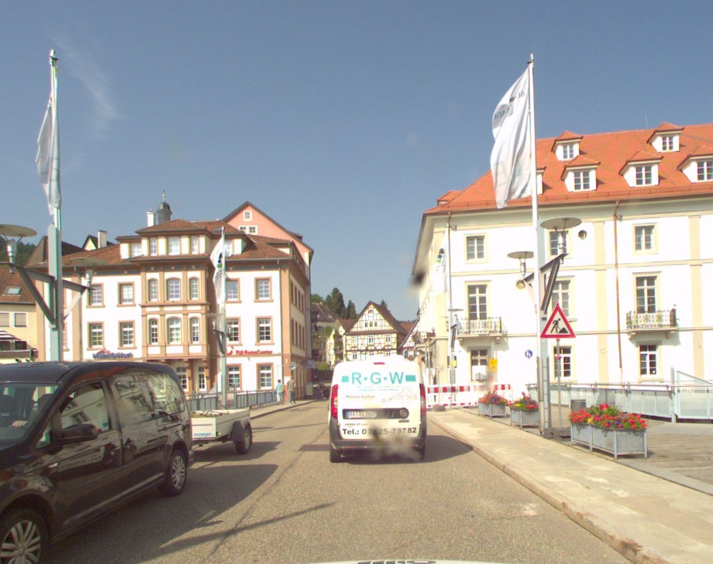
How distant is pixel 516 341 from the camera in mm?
26510

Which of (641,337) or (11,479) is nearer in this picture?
(11,479)

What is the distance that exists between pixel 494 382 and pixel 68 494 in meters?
24.6

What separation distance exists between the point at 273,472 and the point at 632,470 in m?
5.46

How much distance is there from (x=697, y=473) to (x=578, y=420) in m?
2.52

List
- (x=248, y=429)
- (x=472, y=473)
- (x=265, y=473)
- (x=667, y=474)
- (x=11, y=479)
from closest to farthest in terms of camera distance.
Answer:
1. (x=11, y=479)
2. (x=667, y=474)
3. (x=472, y=473)
4. (x=265, y=473)
5. (x=248, y=429)

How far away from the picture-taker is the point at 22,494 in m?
3.90

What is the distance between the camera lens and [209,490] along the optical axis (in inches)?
261

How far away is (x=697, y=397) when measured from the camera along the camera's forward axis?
11.8m

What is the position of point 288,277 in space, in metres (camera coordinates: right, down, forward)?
(-5.03, -0.21, 38.22)

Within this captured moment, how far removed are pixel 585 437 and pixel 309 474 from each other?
5.06 m

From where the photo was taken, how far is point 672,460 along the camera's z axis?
22.9 feet

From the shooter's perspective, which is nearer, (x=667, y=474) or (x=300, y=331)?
(x=667, y=474)

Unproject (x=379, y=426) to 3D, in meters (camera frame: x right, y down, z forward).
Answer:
(0.40, 2.44, 8.14)

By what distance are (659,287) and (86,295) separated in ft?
85.8

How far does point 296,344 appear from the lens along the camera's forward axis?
40.2 m

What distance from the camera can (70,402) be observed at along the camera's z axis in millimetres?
5432

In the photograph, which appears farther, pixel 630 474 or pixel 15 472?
pixel 630 474

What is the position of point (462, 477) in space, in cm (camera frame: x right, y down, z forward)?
(164, 295, 710)

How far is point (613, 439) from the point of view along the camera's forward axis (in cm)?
736

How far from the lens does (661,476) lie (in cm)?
596

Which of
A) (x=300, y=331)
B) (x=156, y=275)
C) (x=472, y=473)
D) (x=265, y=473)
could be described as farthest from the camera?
(x=300, y=331)

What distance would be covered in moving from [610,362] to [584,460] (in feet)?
67.8
